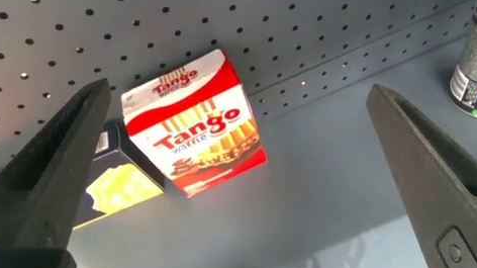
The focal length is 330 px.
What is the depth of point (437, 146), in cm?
9.5
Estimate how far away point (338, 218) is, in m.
0.311
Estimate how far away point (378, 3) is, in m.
0.307
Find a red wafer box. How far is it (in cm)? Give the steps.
Location: (190, 123)
Opposite edges: (143, 151), (247, 102)
Size in the image = sqrt((247 - 143)^2 + (151 - 102)^2) = 115 px
Real size ≈ 9.8 cm
Depth = focal length * real size / size in the image = 330 * 9.8 / 115 = 28.1 cm
